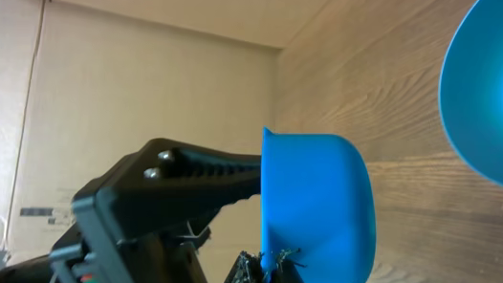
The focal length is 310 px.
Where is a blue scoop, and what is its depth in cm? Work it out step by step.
Position in the image: (317, 197)
Edges: (262, 214), (374, 214)
Size in the image = 374 - 262 = 112 px
Actual size ≈ 4.4 cm
Depth = focal length * actual size / size in the image = 310 * 4.4 / 112 = 12.2 cm
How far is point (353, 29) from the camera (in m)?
0.595
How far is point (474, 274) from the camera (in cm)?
34.6
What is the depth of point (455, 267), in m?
0.369
